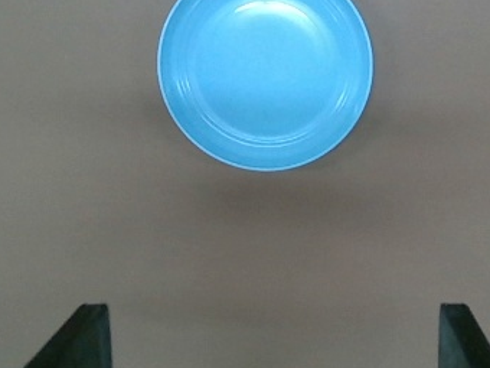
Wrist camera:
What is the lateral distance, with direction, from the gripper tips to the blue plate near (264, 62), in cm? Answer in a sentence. The sideways correction needed to align the end effector with the blue plate near (264, 62) is 4cm to the left.
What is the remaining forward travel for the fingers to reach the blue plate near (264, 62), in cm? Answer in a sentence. Depth-wise, along the approach, the blue plate near (264, 62) lies in front of the fingers by 38cm.
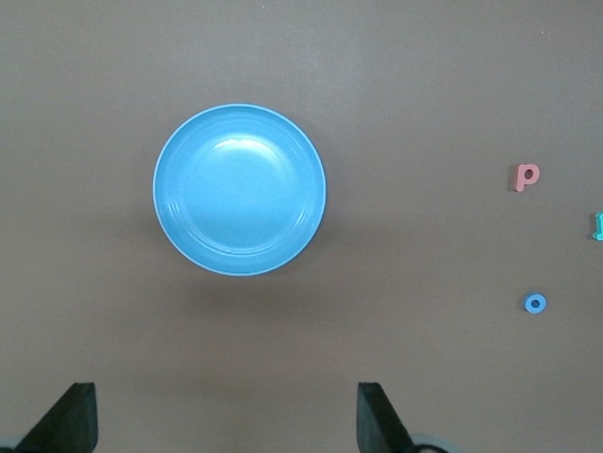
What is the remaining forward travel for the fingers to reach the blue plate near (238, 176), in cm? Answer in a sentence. Depth-wise, along the approach, the blue plate near (238, 176) lies in front of the fingers by 37cm.
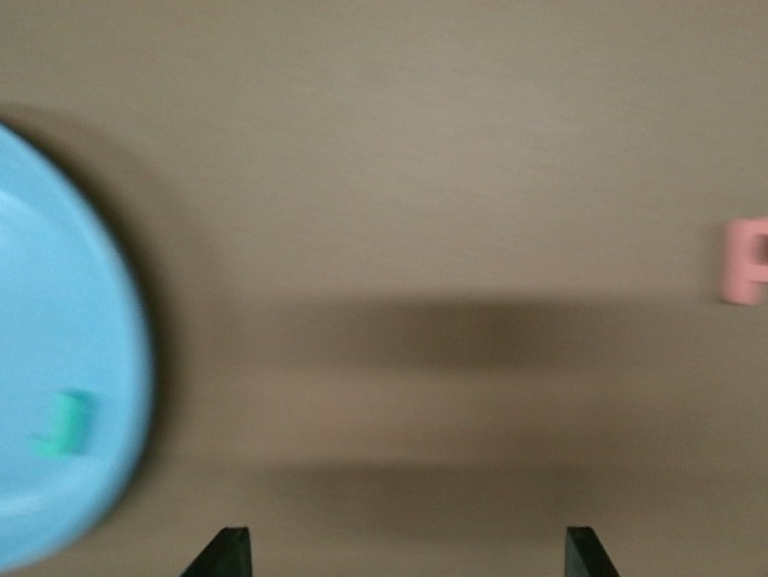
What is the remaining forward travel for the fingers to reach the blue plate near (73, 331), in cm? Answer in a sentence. Depth-wise, along the approach, the blue plate near (73, 331) lies in front of the fingers by 6cm.
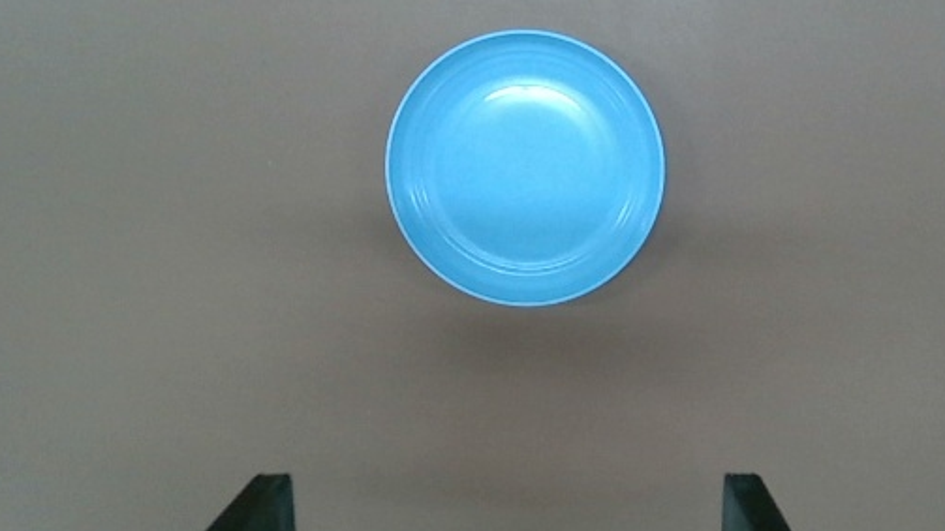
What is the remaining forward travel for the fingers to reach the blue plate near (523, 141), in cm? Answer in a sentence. Depth-wise, along the approach, the blue plate near (523, 141) lies in front of the fingers by 37cm.
